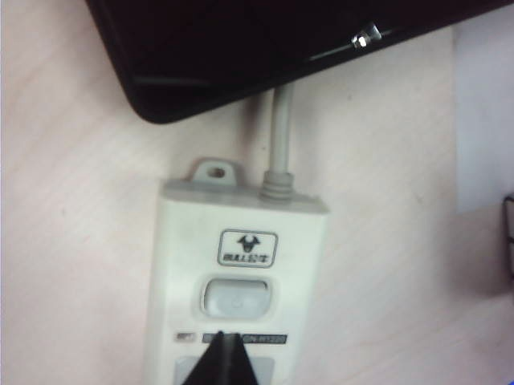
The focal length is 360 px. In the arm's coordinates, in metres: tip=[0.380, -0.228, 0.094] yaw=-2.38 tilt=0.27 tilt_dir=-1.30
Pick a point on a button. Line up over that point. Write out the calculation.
Button: pixel (236, 295)
Where the gripper would land: (225, 287)
Error right in the image ≈ 0.003 m
Error up in the image ≈ -0.003 m
Image right, in the arm's axes = (cos(yaw), sin(yaw)) = (cos(-2.38), sin(-2.38)) = (-0.724, -0.690)
Image up, in the arm's axes = (-sin(yaw), cos(yaw)) = (0.690, -0.724)
Move = error right * image right + error up * image up = 0.003 * (-0.724, -0.690) + (-0.003) * (0.690, -0.724) = (-0.004, 0.000) m
Target = tip + move = (0.380, -0.228) + (-0.004, 0.000) = (0.376, -0.228) m
Length of the move = sqrt((-0.004)^2 + 0.000^2) = 0.004 m
Lined up to begin with (within 0.02 m)? 0.004 < 0.02, so yes
